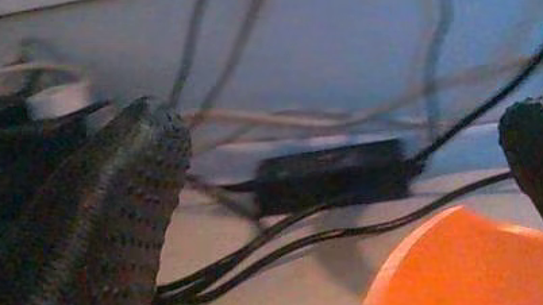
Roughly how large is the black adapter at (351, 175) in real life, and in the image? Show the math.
Physical span ≈ 13.4 cm
Opposite edges: (251, 189), (410, 167)
Apparent span = √((410 - 251)² + (189 - 167)²) = 161 px
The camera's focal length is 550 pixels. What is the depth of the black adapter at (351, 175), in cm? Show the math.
Distance = focal length · physical span / apparent span = 550 · 13.4 / 161 = 45.8 cm
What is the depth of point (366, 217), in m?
0.425
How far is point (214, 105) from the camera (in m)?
0.512
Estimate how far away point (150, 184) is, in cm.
8.3
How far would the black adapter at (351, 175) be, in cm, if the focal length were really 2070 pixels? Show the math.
Distance = focal length · physical span / apparent span = 2070 · 13.4 / 161 = 172.3 cm
